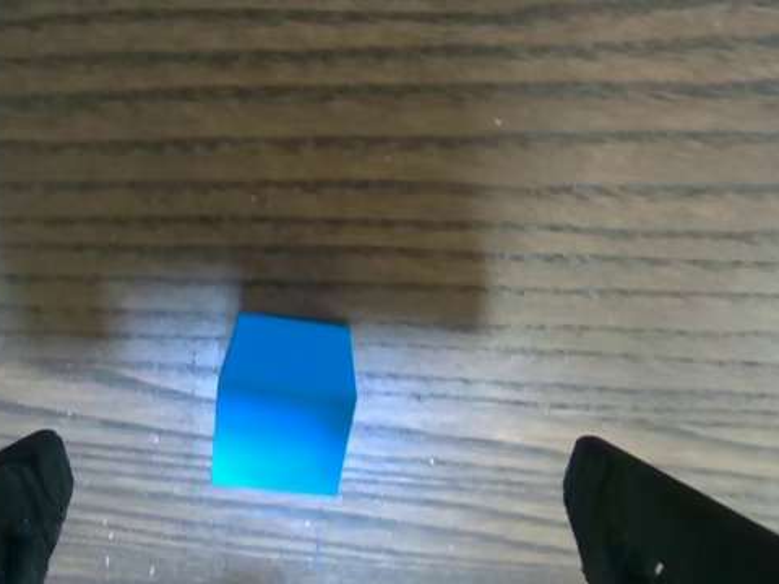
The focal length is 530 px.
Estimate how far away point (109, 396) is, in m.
0.131
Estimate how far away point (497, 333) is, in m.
0.124
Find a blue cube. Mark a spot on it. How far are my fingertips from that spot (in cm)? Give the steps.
Where the fingertips would meet: at (315, 460), depth: about 9.9 cm
Blue cube: at (286, 403), depth: about 10.0 cm
Ahead = object depth - fingertip depth = 10.0 - 9.9 = 0.1 cm
Right of the fingertips: about -0.5 cm
Down from the fingertips: about -1.1 cm
Total distance = sqrt(ahead^2 + right^2 + down^2) = sqrt(0.1^2 + (-0.5)^2 + (-1.1)^2) = 1.2 cm
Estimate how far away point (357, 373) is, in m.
0.127
